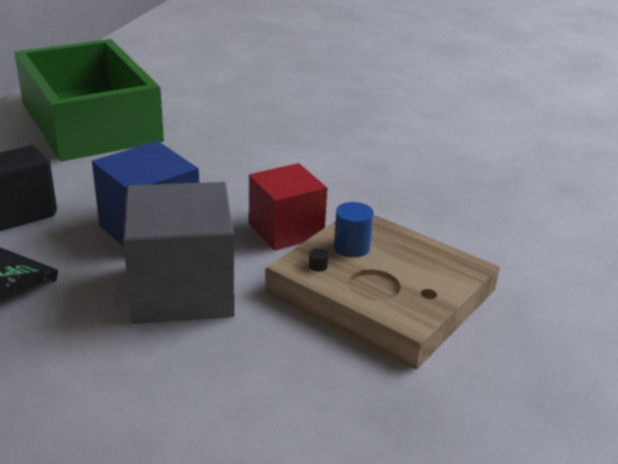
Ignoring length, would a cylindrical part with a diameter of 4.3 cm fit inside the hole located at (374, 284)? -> No
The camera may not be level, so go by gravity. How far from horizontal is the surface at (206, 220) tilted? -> 0°
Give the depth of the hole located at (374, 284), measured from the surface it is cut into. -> 0.3 cm
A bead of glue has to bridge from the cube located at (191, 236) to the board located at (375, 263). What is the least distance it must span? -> 1.5 cm
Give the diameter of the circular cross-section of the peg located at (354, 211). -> 1.7 cm
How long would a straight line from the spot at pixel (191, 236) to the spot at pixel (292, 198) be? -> 7.3 cm
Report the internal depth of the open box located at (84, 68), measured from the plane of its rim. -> 3.0 cm
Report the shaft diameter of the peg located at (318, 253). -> 0.9 cm
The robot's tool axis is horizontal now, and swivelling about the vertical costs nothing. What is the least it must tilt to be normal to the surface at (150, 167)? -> 90°
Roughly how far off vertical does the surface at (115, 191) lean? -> 0°
